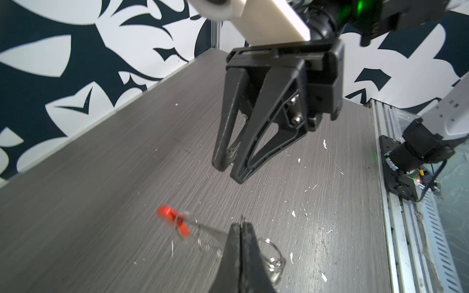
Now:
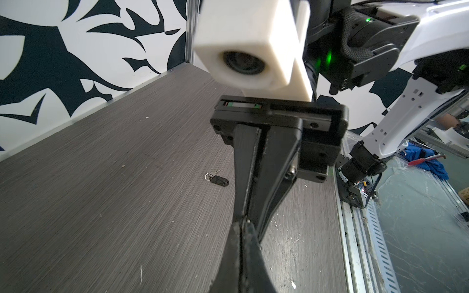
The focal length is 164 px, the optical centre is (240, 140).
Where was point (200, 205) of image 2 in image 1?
[226, 189]
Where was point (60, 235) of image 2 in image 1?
[108, 207]
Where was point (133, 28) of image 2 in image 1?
[159, 17]
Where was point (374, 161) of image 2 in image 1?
[436, 143]
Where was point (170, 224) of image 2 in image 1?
[197, 205]
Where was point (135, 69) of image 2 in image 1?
[164, 59]
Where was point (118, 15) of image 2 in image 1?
[145, 5]
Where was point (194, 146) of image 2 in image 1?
hidden
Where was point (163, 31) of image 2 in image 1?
[189, 16]
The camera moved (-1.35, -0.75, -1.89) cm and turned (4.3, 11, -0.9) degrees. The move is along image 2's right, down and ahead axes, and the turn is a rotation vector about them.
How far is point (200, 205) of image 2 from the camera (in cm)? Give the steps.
In image 1: (226, 189)
Lens distortion: small
Without the rotation = (226, 189) rotated by (-4.3, -11, 0.9) degrees = (192, 204)
Disparity in x = 192 - 200 = -8 px, too small to triangulate
Estimated depth ≈ 35.9 cm
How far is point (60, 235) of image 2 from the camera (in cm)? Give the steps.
In image 1: (108, 207)
Lens distortion: small, but non-square pixels can throw off triangulation
Estimated depth ≈ 26.3 cm
